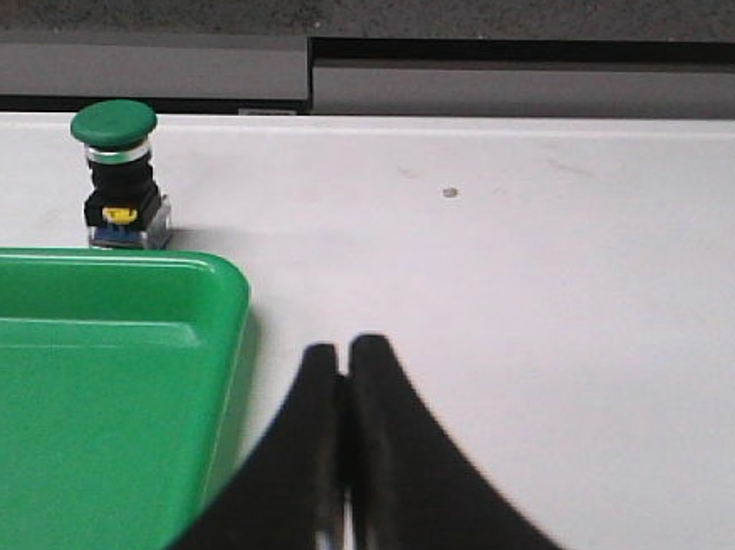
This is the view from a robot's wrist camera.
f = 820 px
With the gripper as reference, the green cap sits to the left.
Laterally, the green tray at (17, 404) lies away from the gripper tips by 0.131 m to the left.
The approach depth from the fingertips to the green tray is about 0.178 m.
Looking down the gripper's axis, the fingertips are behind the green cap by 0.257 m.
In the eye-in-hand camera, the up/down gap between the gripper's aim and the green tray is 0.129 m down.
